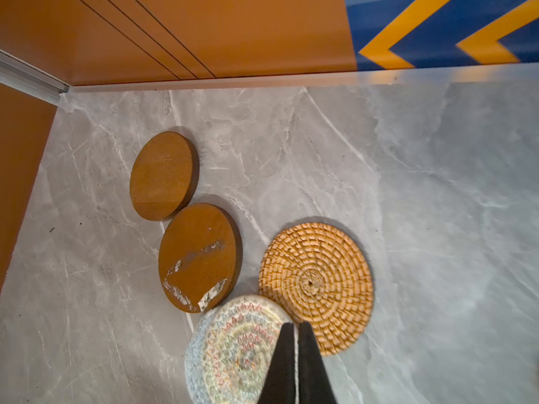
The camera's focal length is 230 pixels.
Q: need width of the rattan coaster located at column 315, row 278
Measure in mm.
A: Around 105 mm across.
Q: From the camera, how far is the rattan coaster located at column 315, row 278? Measure in mm.
A: The depth is 207 mm.
